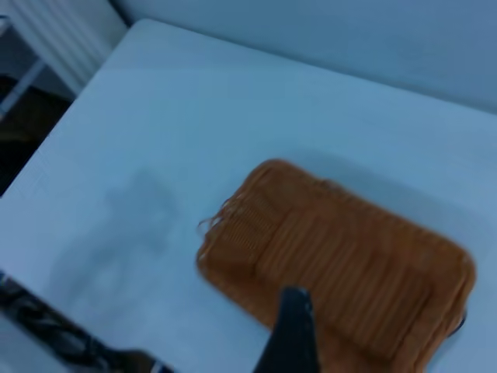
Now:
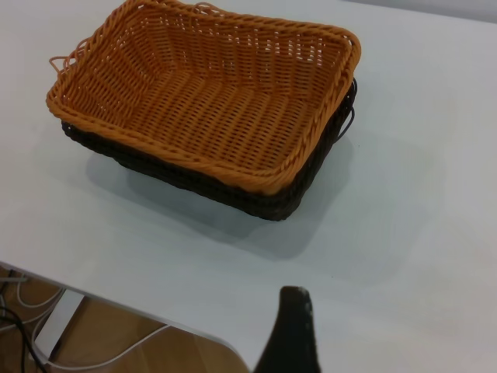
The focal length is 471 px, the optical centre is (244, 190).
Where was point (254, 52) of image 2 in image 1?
[375, 227]
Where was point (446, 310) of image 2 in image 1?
out of view
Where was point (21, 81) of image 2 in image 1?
[174, 184]
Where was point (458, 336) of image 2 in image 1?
out of view
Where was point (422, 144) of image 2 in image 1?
out of view
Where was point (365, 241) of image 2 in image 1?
out of view
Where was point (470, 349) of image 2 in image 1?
out of view
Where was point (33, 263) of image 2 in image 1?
out of view
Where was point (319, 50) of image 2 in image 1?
[438, 252]
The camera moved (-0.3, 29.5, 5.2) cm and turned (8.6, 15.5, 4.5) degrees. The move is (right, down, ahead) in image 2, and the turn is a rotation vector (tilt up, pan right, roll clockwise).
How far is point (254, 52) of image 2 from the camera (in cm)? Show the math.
Match in image 1: (375, 227)
Lens distortion: small
With the camera's turn undone = (375, 227) rotated by (-8.6, -15.5, -4.5) degrees = (251, 292)
Disparity in y = 292 - 52 = 240 px
Pixels from centre = 292 - 190 = 102 px
Depth = (focal length × move down - pixels from centre × move ahead) / disparity = (471 × 29.5 - 102 × 5.2) / 240 = (13894.5 - 530.4) / 240 = 13364.1 / 240 = 55.7 cm
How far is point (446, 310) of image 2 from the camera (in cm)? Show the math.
Match in image 1: out of view, so can't triangulate
Depth by eye ≈ 46.5 cm
